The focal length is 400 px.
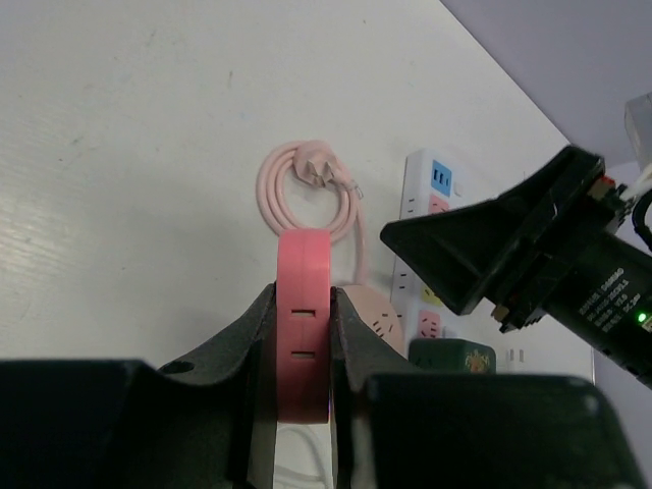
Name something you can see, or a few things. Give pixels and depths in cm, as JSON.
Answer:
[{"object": "pink slotted block", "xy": [304, 266], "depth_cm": 12.1}]

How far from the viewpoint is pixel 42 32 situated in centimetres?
25.3

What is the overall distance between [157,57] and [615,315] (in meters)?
0.339

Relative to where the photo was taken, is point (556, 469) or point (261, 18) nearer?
point (556, 469)

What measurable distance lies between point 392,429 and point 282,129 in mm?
350

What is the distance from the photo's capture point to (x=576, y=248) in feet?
0.654

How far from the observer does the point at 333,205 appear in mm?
381

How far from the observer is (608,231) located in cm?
21.3

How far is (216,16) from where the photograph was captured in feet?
1.093

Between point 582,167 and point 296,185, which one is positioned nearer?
point 582,167

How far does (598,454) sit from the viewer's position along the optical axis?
0.031 metres

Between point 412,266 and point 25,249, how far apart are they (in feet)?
0.754

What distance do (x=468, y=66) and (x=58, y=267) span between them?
1.887 feet

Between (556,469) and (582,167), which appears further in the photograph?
(582,167)

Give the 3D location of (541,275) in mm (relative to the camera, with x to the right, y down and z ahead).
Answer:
(114, 15, 207)

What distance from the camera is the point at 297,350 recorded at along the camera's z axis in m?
0.087

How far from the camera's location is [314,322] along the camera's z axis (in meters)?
0.105

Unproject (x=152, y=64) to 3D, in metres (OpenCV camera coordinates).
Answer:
(-0.128, -0.136, 0.294)
